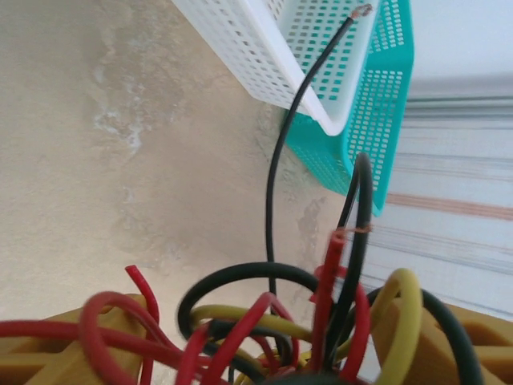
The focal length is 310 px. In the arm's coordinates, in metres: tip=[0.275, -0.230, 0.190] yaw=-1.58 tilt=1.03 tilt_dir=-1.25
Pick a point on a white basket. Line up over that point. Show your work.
White basket: at (268, 42)
Spot straight below the gripper: (11, 218)
Offset right in the image ≈ 0.115 m
Offset up in the image ≈ 0.110 m
Image right, in the arm's axes = (cos(yaw), sin(yaw)) = (cos(-1.58), sin(-1.58)) = (-0.009, -1.000)
Image up, in the arm's axes = (-sin(yaw), cos(yaw)) = (1.000, -0.009)
Move = offset right × image right + offset up × image up = 0.115 × (-0.009, -1.000) + 0.110 × (1.000, -0.009) = (0.109, -0.116) m
Goal = tip + move = (0.275, -0.230) + (0.109, -0.116) = (0.384, -0.346) m
Length of the move = √(0.109² + (-0.116)²) = 0.159 m
Lined up before moving (within 0.02 m)? 0.159 ≥ 0.02, so no
